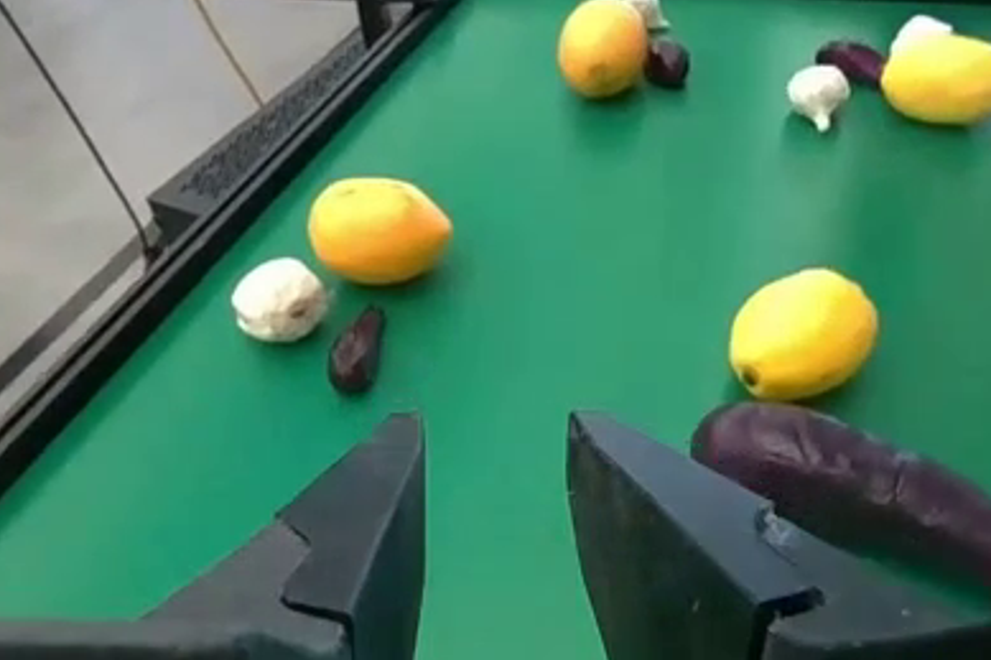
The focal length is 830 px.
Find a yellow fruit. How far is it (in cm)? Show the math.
Position in the image: (806, 322)
Endpoints: (730, 361), (876, 308)
Apparent span = sqrt((876 - 730)^2 + (361 - 308)^2) = 155 px
Physical span ≈ 6.4 cm
Distance from the camera = focal length * physical span / apparent span = 830 * 6.4 / 155 = 34.3 cm
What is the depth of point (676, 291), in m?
0.422
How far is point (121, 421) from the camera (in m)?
0.419
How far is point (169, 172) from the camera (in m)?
2.254
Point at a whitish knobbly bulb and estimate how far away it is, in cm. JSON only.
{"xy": [816, 90], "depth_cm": 49.1}
